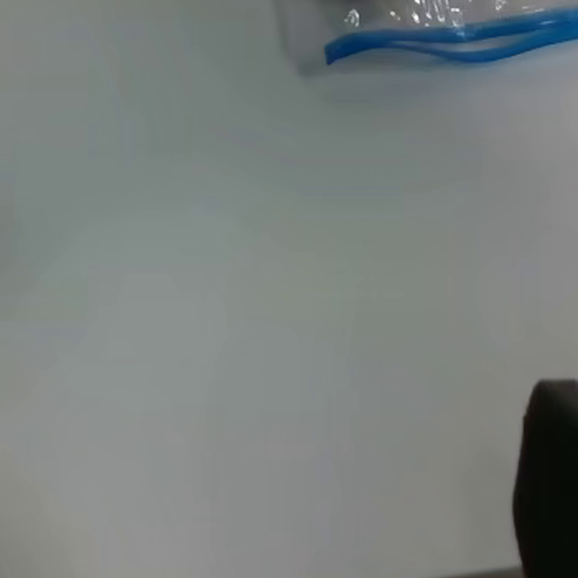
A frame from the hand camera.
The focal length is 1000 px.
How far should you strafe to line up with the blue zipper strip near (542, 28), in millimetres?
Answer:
Right: 153 millimetres
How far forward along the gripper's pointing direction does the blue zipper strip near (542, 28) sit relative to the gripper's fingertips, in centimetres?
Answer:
34.8 centimetres
